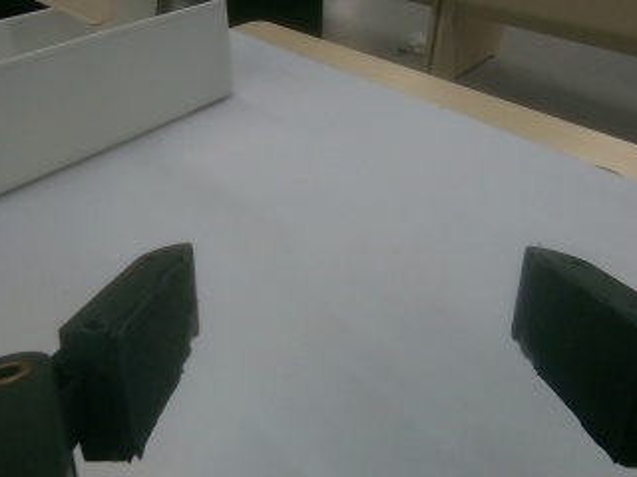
Say which is nearer to the lens: the bin seen at (64, 110) or the surface at (343, 297). Answer in JSON. -> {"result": "surface at (343, 297)"}
Distance of the surface at (419, 366) relative to the bin seen at (64, 110) in meters? Answer in JSON. -> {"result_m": 0.319}
What is the distance between the camera and the surface at (6, 110) in meters? Answer in JSON. -> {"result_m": 0.305}
How far into the scene is the surface at (524, 76), counting from the camera in meters? Answer in JSON. -> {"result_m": 2.004}
Determine the distance from the surface at (620, 152) to the surface at (620, 350). I need it in meters. Answer in JSON. -> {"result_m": 0.412}
